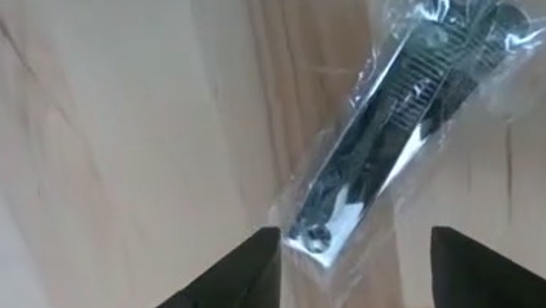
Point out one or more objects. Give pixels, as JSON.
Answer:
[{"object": "clear wrapper", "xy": [404, 110]}]

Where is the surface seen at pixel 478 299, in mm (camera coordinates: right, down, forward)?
(33, 24, 78)

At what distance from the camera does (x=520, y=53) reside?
0.105 metres

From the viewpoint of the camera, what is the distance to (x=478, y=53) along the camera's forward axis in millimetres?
108

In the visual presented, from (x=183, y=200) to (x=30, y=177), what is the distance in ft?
0.175

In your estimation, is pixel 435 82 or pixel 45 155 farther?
pixel 45 155

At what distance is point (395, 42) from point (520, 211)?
52mm

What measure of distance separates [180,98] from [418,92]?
0.205 feet

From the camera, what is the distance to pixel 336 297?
0.486 feet

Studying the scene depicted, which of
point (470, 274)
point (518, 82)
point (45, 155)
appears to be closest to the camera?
point (470, 274)

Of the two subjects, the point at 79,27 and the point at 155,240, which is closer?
the point at 79,27

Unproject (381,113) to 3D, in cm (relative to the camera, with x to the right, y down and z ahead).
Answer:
(2.6, -1.0, 11.9)

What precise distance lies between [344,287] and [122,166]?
74 millimetres

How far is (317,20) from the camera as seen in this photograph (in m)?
0.117

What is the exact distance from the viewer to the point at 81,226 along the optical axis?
0.552 ft

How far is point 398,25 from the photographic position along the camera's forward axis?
4.36 inches

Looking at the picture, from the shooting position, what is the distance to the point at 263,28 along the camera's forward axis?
0.399ft

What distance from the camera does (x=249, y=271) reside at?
3.16 inches
